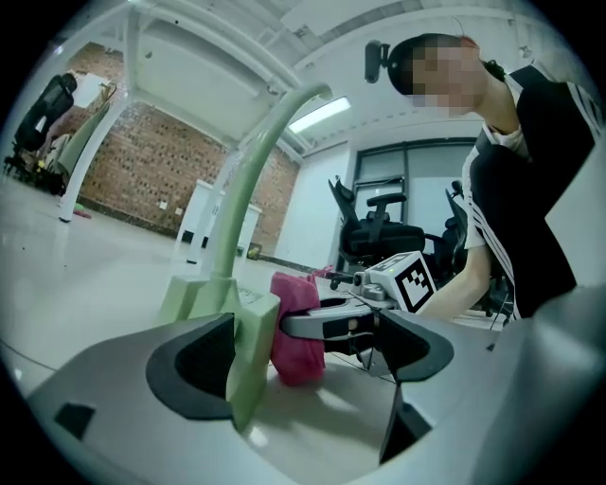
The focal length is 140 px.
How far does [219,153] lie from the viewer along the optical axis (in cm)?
189.2

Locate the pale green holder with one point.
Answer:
(248, 350)

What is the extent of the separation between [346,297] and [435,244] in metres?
1.443

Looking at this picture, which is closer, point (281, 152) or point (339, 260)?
point (339, 260)

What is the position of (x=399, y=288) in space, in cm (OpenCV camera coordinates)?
(10.4, 5.3, 14.5)

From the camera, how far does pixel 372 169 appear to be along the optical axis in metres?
2.428

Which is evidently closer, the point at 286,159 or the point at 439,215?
the point at 439,215

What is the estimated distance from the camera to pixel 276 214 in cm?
291.2

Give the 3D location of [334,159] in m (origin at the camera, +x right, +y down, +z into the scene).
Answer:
(0.508, -1.650, 2.592)

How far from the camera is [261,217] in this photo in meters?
2.648

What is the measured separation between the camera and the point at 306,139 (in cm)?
288.5

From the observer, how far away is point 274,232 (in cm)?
289.2

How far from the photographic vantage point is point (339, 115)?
83.13 inches

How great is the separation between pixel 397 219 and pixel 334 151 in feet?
6.291

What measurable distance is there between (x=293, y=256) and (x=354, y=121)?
2.817 meters

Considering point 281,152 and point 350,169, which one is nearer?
point 350,169

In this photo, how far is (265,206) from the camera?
2.684 m

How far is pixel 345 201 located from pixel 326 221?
96.4 centimetres
